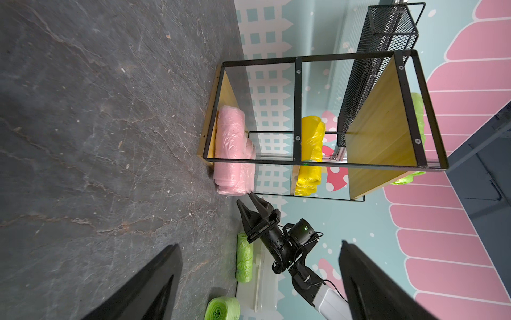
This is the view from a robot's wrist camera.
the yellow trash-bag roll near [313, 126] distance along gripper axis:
292 millimetres
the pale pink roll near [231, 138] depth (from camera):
340 millimetres
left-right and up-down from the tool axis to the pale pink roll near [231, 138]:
left 49 millimetres, down 38 millimetres
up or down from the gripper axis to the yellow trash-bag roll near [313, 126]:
down
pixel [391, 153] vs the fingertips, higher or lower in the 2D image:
higher
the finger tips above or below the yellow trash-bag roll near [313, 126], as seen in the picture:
below
